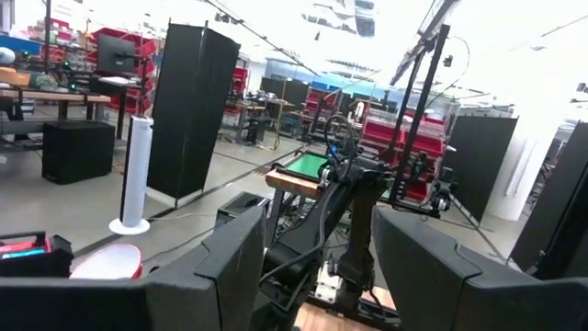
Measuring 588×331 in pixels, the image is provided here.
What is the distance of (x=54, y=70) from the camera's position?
326.5 cm

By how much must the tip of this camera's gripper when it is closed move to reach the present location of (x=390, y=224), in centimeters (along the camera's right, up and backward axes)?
(1.8, 0.2, 2.0)

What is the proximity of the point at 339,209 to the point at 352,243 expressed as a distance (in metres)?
0.229

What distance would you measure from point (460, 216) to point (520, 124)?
5.300 feet

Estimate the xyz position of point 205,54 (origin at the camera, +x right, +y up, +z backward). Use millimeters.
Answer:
(-855, 1071, -2802)

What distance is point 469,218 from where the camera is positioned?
4674 mm

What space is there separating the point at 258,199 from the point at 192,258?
2185 millimetres

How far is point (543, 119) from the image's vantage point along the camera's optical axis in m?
4.091

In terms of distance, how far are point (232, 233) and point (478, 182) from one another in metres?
5.325

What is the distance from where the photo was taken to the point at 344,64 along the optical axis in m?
5.366

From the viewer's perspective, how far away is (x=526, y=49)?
4.356 metres

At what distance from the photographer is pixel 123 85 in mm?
3848

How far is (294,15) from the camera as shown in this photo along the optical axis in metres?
5.395

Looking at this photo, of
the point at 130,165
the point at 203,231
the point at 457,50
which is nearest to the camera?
the point at 130,165

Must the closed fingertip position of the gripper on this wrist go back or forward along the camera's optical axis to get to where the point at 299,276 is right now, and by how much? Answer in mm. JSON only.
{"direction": "forward", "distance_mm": 294}

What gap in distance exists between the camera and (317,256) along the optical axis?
16.80 inches

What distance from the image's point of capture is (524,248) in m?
3.171

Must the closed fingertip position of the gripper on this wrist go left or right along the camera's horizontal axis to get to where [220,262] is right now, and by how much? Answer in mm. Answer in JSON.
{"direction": "left", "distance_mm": 26}

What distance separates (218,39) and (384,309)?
9.433ft

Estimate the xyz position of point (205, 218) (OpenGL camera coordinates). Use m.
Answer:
(-0.903, -0.501, -2.969)

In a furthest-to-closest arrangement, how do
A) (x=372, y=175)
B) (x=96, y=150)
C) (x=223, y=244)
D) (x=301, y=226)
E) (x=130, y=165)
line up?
(x=96, y=150) > (x=130, y=165) > (x=372, y=175) > (x=301, y=226) > (x=223, y=244)

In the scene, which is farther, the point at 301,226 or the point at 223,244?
the point at 301,226

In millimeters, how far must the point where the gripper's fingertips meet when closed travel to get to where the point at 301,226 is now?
352

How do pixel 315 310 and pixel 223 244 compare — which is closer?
pixel 223 244

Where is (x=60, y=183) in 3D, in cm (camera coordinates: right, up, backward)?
(-233.6, -15.2, -291.9)

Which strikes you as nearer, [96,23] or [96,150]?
[96,150]

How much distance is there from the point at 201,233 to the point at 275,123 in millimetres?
3735
